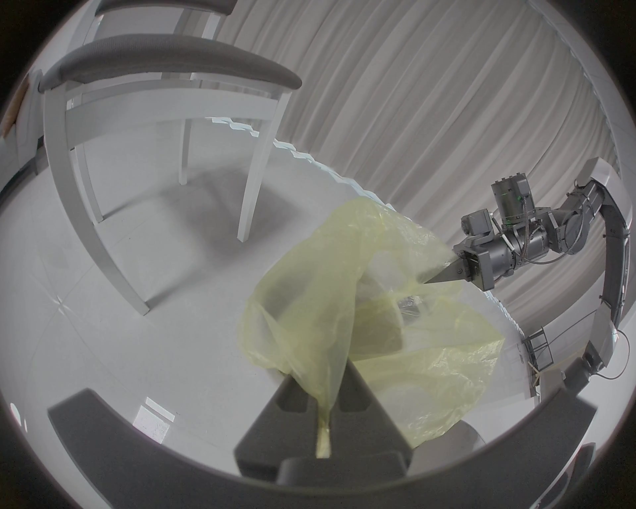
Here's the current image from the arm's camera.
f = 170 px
Please tell me the depth of the point at column 355, row 126 as seen from the camera.
1. 2311 mm
2. 1533 mm
3. 1017 mm
Answer:
3. 1017 mm
How much distance separates the camera from the point at column 178, row 228?
1. 425 mm
2. 660 mm
3. 1024 mm
Answer:
1. 425 mm
Checking: how far is the point at column 425, row 218 from the point at column 177, row 345?
1. 774 mm
2. 1635 mm
Answer:
2. 1635 mm
